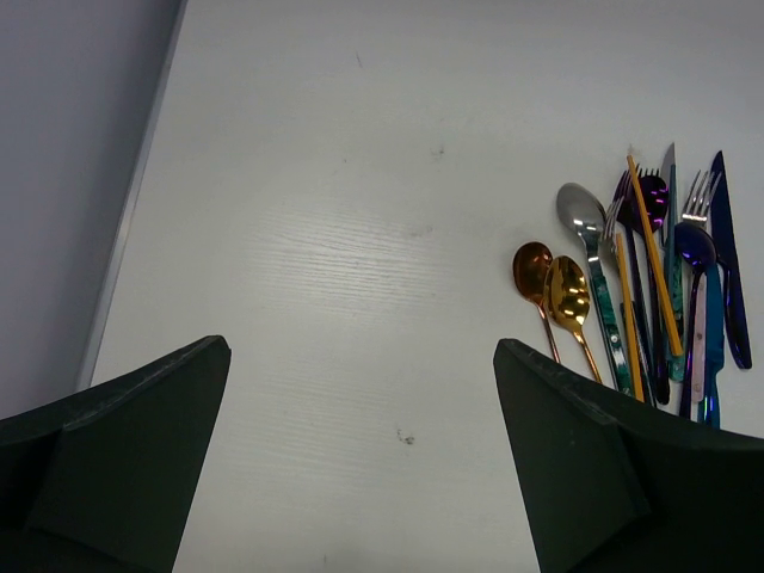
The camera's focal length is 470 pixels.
What's the sideways correction so the jaws line up with the silver spoon located at (580,214) (inches)?
Right 7.6 inches.
Can you confirm the blue knife located at (727,263) lies to the right of the end effector? Return a boolean.
True
The gold stick located at (649,238) closer than 8 inches to the fingertips? Return a boolean.
False
